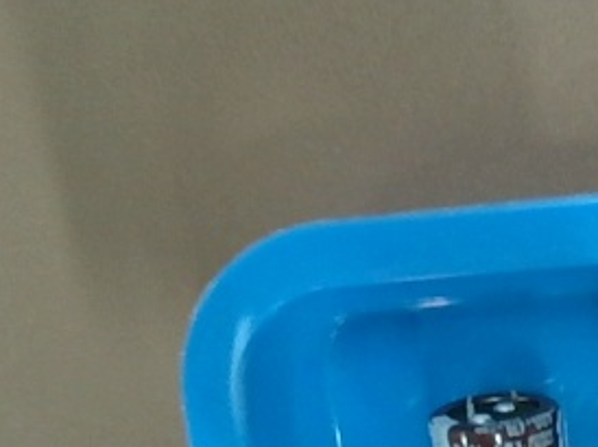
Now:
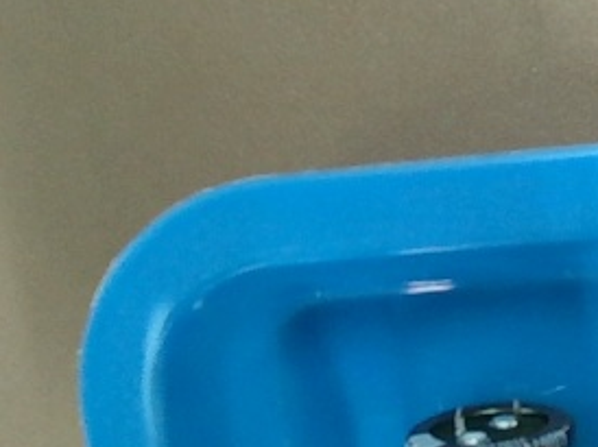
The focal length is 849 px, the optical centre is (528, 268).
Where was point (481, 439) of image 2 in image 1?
[486, 419]
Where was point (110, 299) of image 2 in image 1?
[206, 314]
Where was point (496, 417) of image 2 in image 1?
[498, 403]
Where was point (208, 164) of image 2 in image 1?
[270, 206]
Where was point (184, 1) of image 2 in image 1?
[251, 78]
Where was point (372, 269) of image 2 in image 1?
[403, 289]
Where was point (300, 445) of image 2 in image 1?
[343, 427]
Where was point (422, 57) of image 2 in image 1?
[439, 122]
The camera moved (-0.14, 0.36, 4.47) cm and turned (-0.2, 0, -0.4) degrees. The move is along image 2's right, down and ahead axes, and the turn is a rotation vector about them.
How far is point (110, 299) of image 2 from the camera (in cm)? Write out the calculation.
Same point in image 1: (206, 314)
Lens distortion: small
With the camera's turn undone = (206, 314) rotated by (0.2, 0, 0.4) degrees = (206, 309)
Shift in x = 206 − 110 = 96 px
Pixels from centre = 206 − 528 = -322 px
Depth = (focal length × move right − pixels from centre × move ahead) / shift = (849 × (-0.14) − (-322) × 4.47) / 96 = (-118.86 − (-1439.34)) / 96 = 1320.48 / 96 = 13.8 cm
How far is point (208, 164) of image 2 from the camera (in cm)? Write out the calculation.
Same point in image 1: (270, 206)
Lens distortion: small
With the camera's turn undone = (270, 206) rotated by (0.2, 0, 0.4) degrees = (270, 201)
Shift in x = 270 − 208 = 62 px
Pixels from centre = 270 − 528 = -258 px
Depth = (focal length × move right − pixels from centre × move ahead) / shift = (849 × (-0.14) − (-258) × 4.47) / 62 = (-118.86 − (-1153.26)) / 62 = 1034.4 / 62 = 16.7 cm
